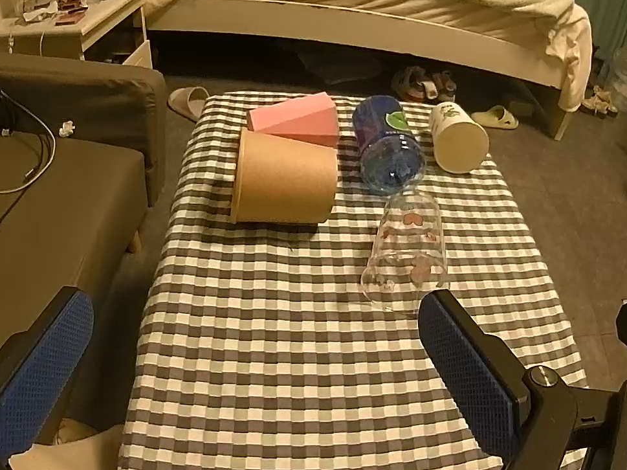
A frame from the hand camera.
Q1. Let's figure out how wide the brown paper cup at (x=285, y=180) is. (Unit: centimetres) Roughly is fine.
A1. For the brown paper cup at (x=285, y=180), the width is 9 centimetres.

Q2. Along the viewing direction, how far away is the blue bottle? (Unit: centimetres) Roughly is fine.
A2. The blue bottle appears at a camera distance of 39 centimetres.

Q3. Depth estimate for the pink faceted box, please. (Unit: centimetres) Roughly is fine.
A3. From the viewpoint of this photo, the pink faceted box is 43 centimetres away.

